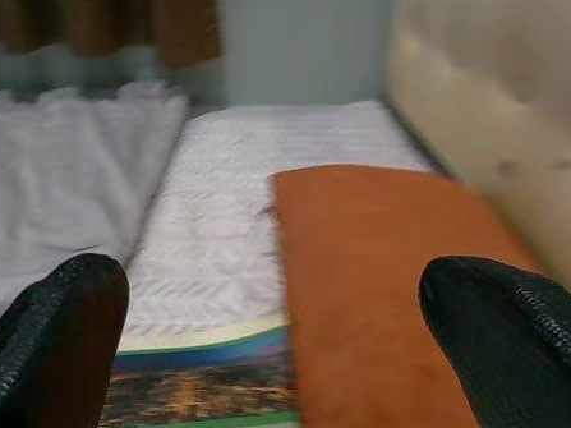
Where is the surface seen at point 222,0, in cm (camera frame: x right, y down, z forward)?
(-11.2, -37.5, 92.3)

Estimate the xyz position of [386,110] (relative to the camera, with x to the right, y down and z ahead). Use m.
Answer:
(0.182, -0.187, 0.969)

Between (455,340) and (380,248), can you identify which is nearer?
(455,340)

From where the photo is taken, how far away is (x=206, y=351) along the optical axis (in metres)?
0.442

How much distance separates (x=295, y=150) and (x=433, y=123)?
207mm

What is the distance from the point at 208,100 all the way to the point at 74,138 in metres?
0.297

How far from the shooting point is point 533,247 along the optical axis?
495mm

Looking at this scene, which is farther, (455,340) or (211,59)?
(211,59)

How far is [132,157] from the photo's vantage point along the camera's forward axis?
73.8 centimetres

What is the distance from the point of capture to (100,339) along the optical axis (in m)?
0.085

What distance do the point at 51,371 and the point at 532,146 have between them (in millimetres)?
535

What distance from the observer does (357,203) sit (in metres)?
0.471

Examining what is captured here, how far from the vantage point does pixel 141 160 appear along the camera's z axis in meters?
0.736

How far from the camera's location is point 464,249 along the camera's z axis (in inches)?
16.10

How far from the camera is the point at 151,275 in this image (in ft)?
1.781

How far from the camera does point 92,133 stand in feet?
2.619

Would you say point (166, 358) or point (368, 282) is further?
point (166, 358)

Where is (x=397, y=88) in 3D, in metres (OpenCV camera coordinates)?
(0.189, -0.211, 0.906)

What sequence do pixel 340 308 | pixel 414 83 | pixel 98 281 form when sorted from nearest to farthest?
pixel 98 281
pixel 340 308
pixel 414 83

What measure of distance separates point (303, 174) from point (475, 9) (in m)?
0.306

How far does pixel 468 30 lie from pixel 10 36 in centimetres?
71.4

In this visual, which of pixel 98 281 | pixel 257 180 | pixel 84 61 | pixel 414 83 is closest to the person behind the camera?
pixel 98 281
